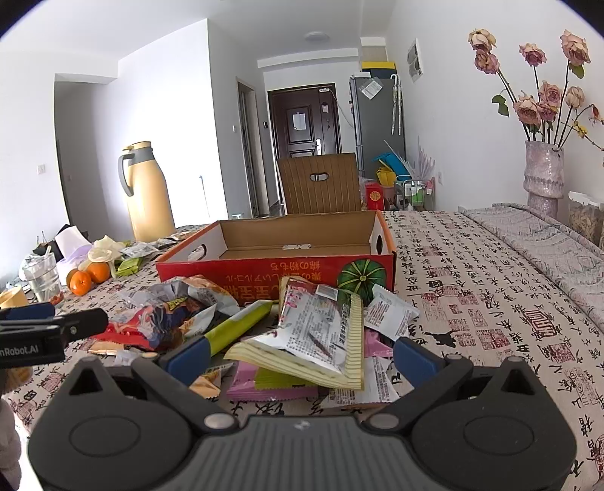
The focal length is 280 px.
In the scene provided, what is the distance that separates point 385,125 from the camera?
2.757 metres

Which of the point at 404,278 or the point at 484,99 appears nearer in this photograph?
the point at 404,278

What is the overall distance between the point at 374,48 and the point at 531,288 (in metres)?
3.977

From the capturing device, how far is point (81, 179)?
115.37 inches

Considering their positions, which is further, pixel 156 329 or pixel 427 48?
pixel 427 48

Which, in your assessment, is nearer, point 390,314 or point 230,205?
point 390,314

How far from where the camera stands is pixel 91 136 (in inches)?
104.83

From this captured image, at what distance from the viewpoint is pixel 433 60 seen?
1376mm

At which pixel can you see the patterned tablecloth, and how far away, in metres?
[491,295], 0.325 metres

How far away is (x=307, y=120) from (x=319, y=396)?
197.61 inches

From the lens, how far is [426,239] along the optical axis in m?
0.545

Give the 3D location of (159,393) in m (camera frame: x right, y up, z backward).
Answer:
(-0.038, -0.032, -0.062)

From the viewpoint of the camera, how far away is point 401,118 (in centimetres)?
267.9

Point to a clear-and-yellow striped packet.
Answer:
(321, 332)

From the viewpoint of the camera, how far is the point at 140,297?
300 mm

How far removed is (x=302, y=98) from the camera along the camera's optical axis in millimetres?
4238

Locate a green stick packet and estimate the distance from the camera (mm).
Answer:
[237, 329], 283 mm

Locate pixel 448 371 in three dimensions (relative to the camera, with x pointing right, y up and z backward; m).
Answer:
(0.045, -0.030, -0.074)

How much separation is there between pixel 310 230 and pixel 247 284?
0.766 ft

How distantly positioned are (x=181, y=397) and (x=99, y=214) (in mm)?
4256
